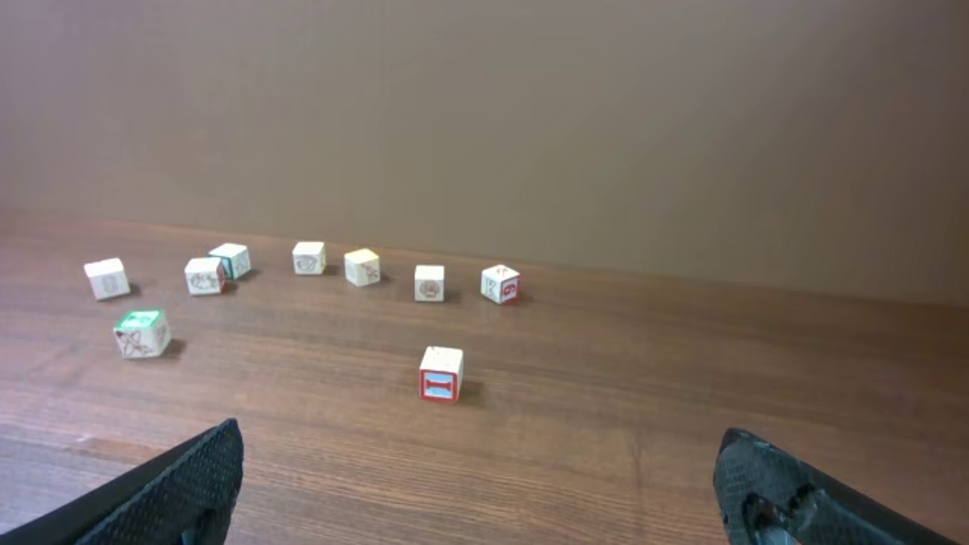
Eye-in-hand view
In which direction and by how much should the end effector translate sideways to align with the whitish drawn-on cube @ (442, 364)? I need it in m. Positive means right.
-0.030
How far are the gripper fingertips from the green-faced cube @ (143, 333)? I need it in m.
0.422
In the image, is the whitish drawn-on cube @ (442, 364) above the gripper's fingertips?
yes
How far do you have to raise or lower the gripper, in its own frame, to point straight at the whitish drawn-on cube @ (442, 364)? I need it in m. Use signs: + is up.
-0.152
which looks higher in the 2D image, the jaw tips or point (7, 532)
the jaw tips
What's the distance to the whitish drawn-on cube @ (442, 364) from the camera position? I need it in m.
0.380
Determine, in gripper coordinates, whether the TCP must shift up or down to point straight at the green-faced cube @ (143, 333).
down
